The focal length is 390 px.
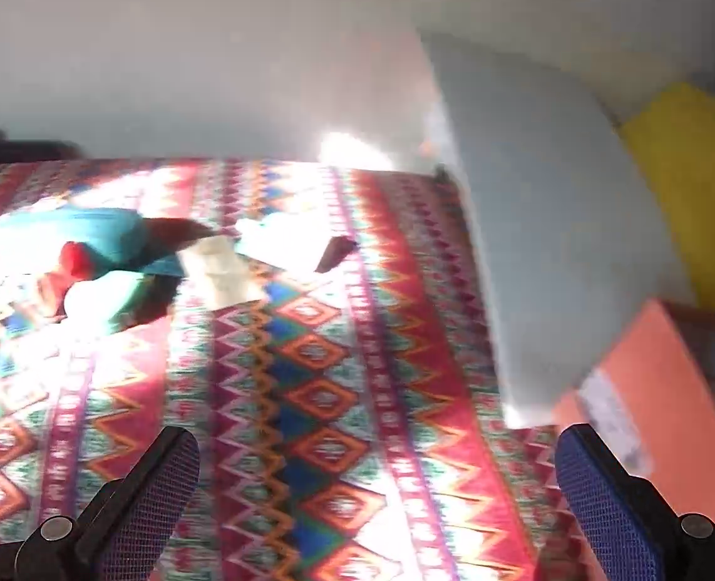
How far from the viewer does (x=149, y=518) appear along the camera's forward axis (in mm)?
68

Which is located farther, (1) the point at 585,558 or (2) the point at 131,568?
(1) the point at 585,558

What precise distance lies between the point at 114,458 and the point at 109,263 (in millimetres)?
182

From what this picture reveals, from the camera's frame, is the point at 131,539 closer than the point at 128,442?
Yes

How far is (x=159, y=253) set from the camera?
354mm

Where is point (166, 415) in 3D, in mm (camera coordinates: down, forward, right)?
(86, 239, -134)

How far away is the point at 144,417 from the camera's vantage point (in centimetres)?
23.4

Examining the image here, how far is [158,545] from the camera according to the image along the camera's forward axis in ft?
0.227

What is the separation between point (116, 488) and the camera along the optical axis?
67mm

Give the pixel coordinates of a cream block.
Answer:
(218, 270)

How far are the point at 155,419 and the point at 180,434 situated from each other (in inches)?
7.02

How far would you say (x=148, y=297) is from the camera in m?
0.314

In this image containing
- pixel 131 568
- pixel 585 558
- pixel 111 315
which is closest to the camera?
pixel 131 568

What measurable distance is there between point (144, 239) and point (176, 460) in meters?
0.314

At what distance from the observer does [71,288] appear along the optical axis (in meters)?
0.285

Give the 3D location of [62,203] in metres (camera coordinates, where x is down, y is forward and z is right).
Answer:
(-0.112, 0.393, -0.385)

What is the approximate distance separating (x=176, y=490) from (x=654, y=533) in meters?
0.109

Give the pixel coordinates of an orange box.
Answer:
(663,398)

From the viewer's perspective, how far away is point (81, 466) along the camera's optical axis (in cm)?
19.2
